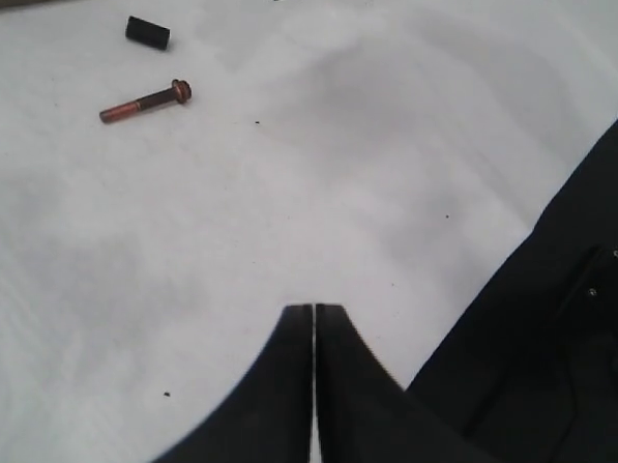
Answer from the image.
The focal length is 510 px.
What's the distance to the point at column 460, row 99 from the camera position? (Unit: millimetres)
roughly 587 mm
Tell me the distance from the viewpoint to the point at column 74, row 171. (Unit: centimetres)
roughly 38.3 cm
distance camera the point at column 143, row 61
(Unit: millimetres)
roughly 443 mm
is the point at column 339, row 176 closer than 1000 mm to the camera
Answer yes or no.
yes
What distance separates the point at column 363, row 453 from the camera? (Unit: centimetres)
roughly 6.4 cm
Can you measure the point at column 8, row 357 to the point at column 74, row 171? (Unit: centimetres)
roughly 13.7 cm
